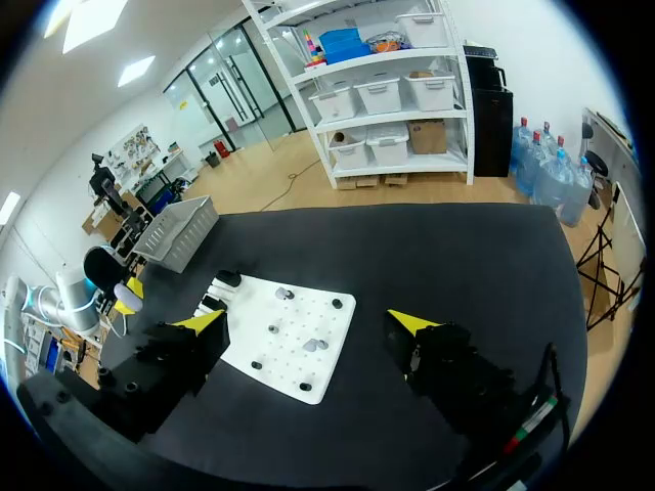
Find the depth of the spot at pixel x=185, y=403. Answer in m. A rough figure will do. Roughly 0.24 m.
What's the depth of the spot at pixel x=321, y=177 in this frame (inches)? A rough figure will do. I'd estimate 82 in.
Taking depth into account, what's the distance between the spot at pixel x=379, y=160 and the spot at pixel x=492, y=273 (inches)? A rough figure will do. Roughly 57 in.
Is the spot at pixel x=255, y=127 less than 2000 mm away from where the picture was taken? No
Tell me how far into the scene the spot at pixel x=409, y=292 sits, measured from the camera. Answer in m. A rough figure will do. Somewhere near 0.27 m.
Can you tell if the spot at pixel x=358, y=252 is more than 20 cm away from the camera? Yes
